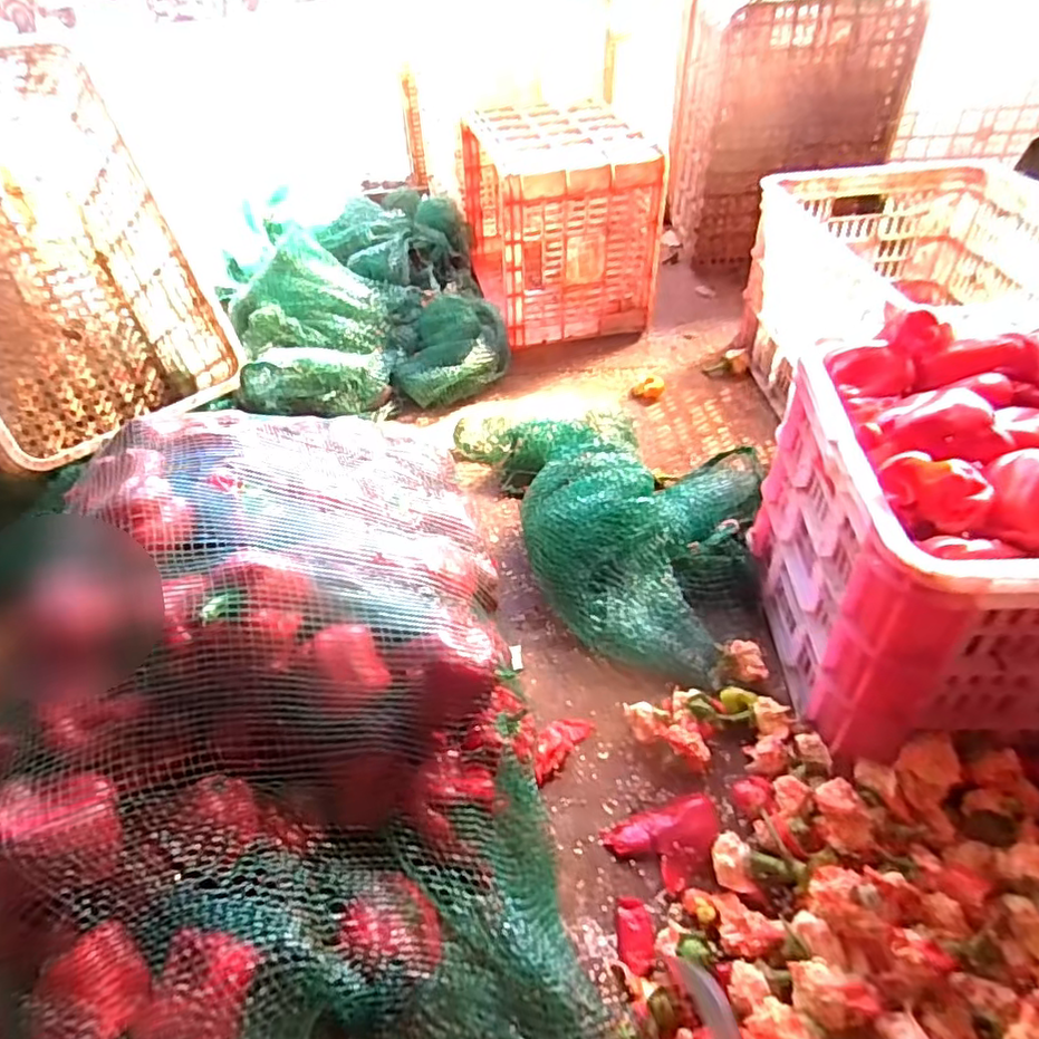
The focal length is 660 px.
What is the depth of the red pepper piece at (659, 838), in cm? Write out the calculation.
Endpoints: (602, 842), (720, 821)
Actual span ≈ 10.8 cm
Apparent span = √((720 - 602)² + (842 - 821)²) = 120 px
Depth = focal length × actual span / apparent span = 660 × 10.8 / 120 = 59.4 cm
